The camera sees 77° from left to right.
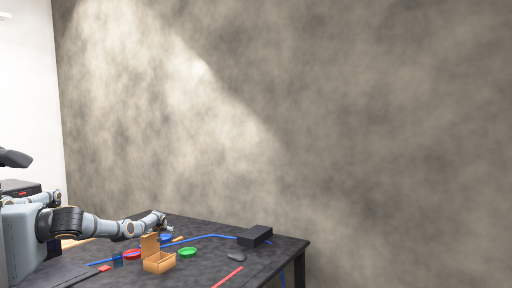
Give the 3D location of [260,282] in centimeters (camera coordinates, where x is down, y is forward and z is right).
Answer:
(69.8, 161.8, 2.3)

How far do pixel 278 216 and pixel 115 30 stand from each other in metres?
2.341

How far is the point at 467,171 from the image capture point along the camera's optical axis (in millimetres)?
1671

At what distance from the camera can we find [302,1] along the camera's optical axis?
206.2 cm

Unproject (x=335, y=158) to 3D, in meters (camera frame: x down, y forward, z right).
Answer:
(0.092, 2.041, 0.505)

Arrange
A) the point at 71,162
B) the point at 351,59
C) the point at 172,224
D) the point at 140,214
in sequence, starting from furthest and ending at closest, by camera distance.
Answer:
the point at 71,162 → the point at 140,214 → the point at 172,224 → the point at 351,59

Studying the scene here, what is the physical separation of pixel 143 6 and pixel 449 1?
237.5 centimetres

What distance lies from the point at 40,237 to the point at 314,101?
1.603 metres

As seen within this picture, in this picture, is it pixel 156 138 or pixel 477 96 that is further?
pixel 156 138

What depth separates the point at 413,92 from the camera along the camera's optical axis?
1771 millimetres

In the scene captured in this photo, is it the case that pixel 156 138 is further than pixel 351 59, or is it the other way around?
pixel 156 138

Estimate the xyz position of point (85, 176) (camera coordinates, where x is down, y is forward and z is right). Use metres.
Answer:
(0.364, 3.597, -1.910)

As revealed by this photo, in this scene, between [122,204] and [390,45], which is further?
[122,204]

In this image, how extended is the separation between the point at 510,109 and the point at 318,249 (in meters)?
1.341

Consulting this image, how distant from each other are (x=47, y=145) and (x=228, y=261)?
292.3 cm

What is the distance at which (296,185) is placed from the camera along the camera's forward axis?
2.206 metres

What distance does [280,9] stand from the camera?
2148 millimetres

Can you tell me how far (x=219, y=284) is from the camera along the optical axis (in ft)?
5.230

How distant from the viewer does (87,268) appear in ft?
5.866

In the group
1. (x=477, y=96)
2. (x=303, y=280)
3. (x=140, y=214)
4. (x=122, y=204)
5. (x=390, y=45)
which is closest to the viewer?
(x=477, y=96)

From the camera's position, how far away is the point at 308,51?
207.1 cm

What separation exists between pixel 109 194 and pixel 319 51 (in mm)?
2620

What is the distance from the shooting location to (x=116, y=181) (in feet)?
10.821
